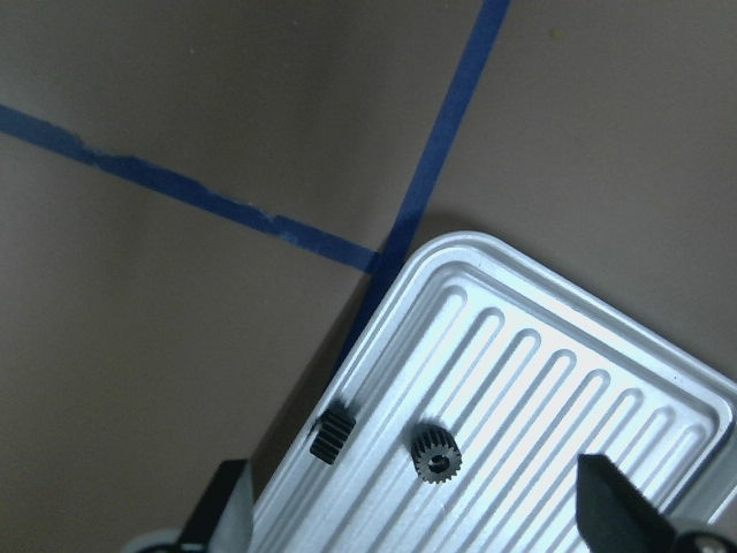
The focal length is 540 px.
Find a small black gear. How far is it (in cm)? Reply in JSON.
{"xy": [435, 454], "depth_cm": 23.8}
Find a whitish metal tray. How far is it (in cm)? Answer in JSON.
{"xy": [485, 346], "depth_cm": 24.1}
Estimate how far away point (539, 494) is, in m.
0.262
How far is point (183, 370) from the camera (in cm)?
23.5
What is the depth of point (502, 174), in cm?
22.4
